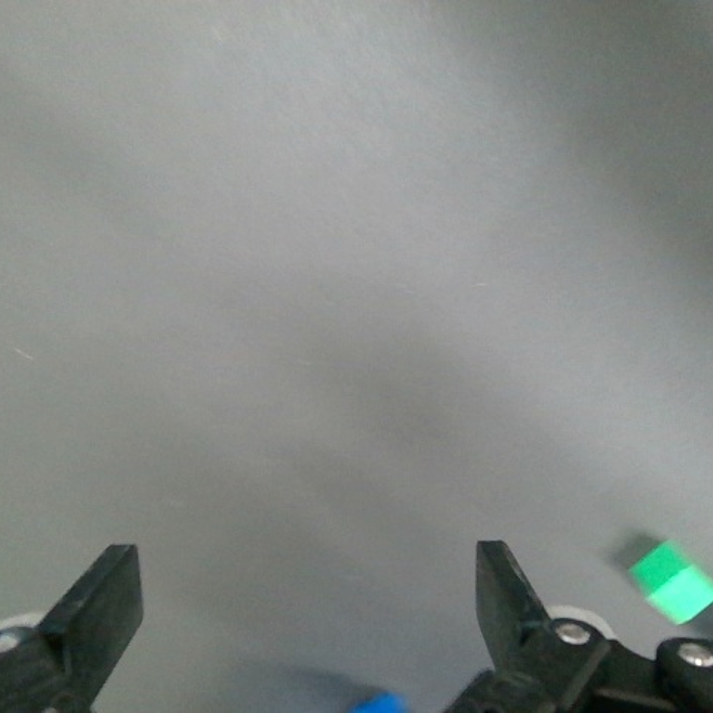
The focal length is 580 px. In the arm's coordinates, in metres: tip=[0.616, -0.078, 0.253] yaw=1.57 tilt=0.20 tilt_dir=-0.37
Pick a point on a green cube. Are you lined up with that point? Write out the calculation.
Green cube: pixel (675, 580)
Going straight down, the gripper lands at: (355, 358)
Offset right in the image ≈ 0.240 m
Offset up in the image ≈ -0.177 m
Image right, in the arm's axes = (cos(yaw), sin(yaw)) = (cos(1.57), sin(1.57)) = (0.001, 1.000)
Image up, in the arm's axes = (-sin(yaw), cos(yaw)) = (-1.000, 0.001)
Move = offset right × image right + offset up × image up = 0.240 × (0.001, 1.000) + (-0.177) × (-1.000, 0.001) = (0.177, 0.240) m
New position = tip + move = (0.616, -0.078) + (0.177, 0.240) = (0.793, 0.162) m
Distance to move = √(0.177² + 0.240²) = 0.298 m
Lined up (within 0.02 m)? 0.298 ≥ 0.02, so no
